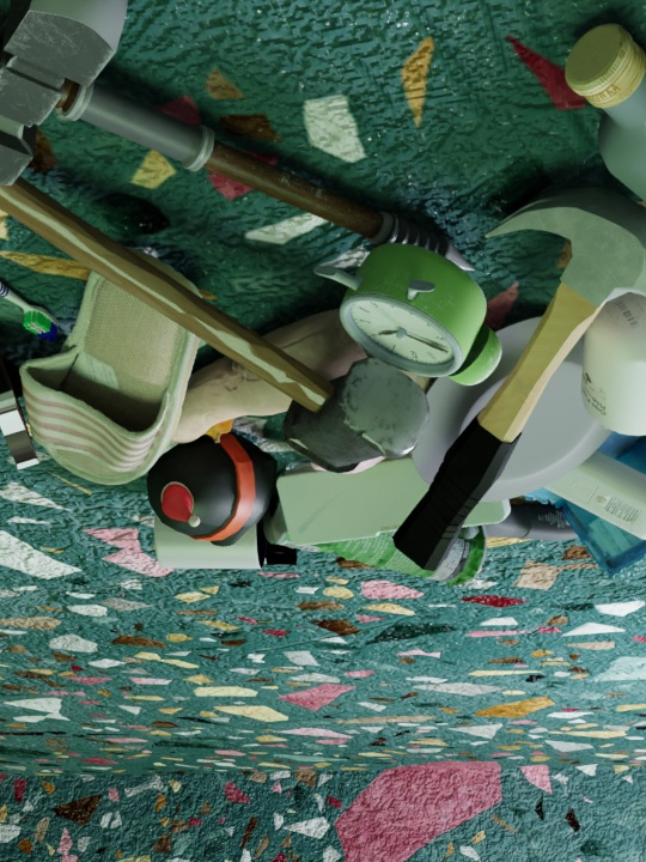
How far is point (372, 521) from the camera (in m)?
1.032
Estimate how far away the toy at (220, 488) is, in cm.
92.9
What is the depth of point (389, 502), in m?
0.902
